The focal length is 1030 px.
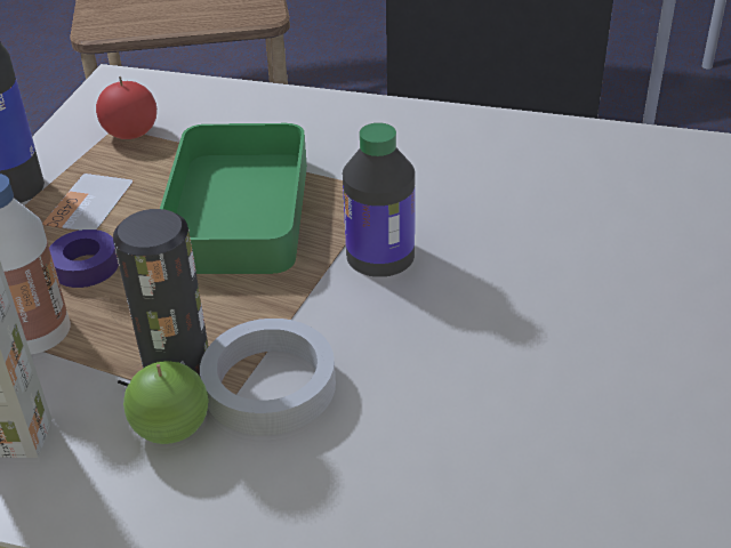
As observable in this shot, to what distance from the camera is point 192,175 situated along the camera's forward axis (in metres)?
1.009

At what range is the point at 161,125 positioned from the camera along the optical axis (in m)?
1.092

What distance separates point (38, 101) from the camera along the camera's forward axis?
2765 millimetres

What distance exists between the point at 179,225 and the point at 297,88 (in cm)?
45.4

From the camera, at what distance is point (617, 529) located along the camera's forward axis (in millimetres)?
682

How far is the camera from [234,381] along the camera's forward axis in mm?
794

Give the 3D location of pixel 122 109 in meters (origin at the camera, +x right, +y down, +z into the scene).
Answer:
(-0.243, -0.165, 1.029)

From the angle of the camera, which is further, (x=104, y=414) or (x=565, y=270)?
(x=565, y=270)

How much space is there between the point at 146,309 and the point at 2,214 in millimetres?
130

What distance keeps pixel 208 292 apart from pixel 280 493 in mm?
226

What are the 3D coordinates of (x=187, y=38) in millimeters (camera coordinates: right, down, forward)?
(-354, -469, 2045)

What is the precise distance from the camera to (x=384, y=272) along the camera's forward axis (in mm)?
885

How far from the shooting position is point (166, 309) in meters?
0.742

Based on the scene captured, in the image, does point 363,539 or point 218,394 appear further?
point 218,394

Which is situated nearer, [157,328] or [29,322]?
[157,328]

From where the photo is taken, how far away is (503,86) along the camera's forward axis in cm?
251.4

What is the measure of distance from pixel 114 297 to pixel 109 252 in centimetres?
4.3
